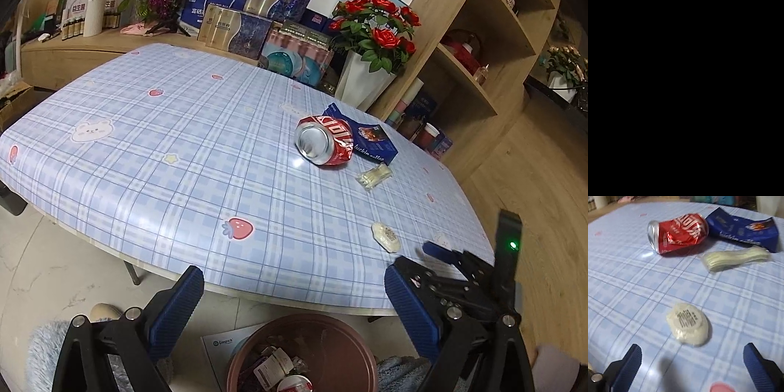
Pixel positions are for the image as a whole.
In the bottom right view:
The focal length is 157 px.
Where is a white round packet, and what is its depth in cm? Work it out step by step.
Position in the image: (688, 324)
Edge pixels: (670, 310), (707, 340)
Apparent size = sqrt((707 - 670)**2 + (340 - 310)**2) = 48 px
Physical size ~ 5.1 cm
Distance from the camera = focal length * physical size / apparent size = 157 * 5.1 / 48 = 16.7 cm
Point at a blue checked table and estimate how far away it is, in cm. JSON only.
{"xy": [769, 308], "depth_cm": 18.0}
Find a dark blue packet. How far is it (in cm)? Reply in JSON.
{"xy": [744, 229], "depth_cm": 29.8}
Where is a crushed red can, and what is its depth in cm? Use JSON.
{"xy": [678, 232], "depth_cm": 23.8}
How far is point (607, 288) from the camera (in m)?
0.212
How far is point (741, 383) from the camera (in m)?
0.125
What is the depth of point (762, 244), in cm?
25.0
